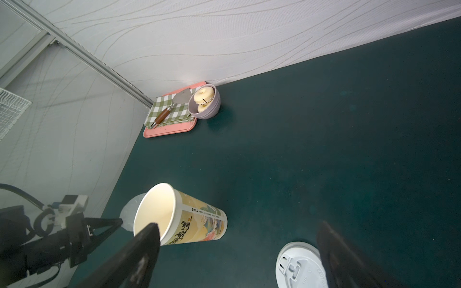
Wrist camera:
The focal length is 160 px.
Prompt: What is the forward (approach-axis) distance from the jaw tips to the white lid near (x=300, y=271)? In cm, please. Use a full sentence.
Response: For the fingertips to be even with the white lid near (x=300, y=271), the arm must advance 8.7 cm.

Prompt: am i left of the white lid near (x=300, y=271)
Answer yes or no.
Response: yes

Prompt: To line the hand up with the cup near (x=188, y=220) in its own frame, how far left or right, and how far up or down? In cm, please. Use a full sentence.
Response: The in-plane displacement from the gripper axis to the cup near (x=188, y=220) amounts to 7.2 cm left and 13.0 cm down.

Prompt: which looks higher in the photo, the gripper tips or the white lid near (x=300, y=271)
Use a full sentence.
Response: The gripper tips are higher in the photo.

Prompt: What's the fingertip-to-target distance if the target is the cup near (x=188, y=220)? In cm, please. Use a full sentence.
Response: Right now, the cup near (x=188, y=220) is 18.7 cm from the gripper tips.

